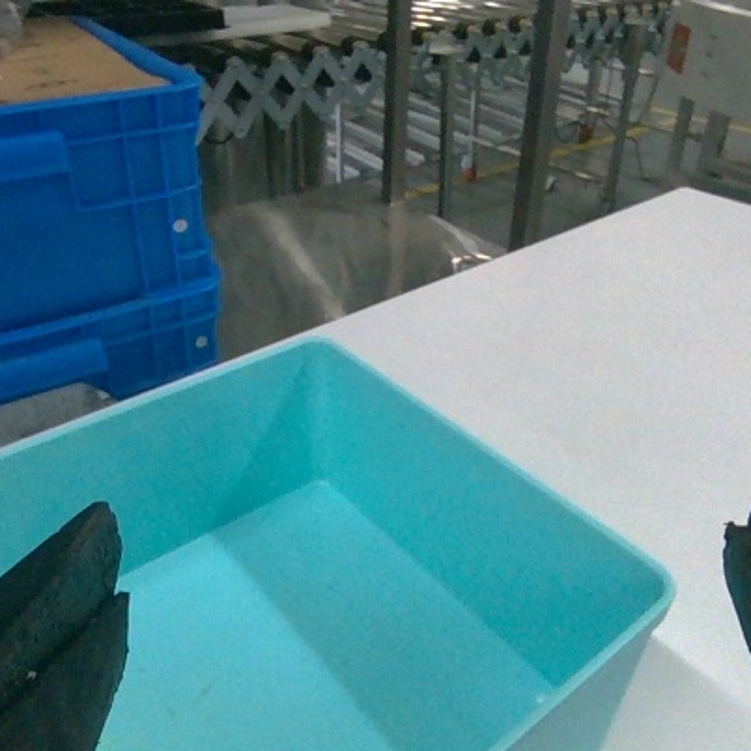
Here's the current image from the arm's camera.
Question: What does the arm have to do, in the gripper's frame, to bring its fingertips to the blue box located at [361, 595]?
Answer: Left: 1.2 cm, then down: 24.4 cm, then forward: 19.8 cm

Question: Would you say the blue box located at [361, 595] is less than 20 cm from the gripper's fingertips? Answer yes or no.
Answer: No

